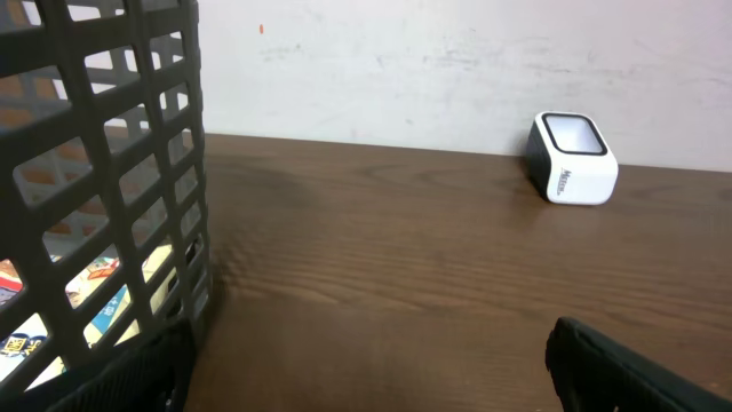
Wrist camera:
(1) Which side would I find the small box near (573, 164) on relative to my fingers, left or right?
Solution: right
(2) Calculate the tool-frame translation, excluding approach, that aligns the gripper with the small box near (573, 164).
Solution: right: 25.0 cm and down: 8.0 cm
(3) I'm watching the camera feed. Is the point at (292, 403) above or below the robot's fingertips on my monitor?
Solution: below
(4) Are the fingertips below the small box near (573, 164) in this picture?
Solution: yes
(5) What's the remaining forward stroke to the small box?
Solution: roughly 35.7 cm
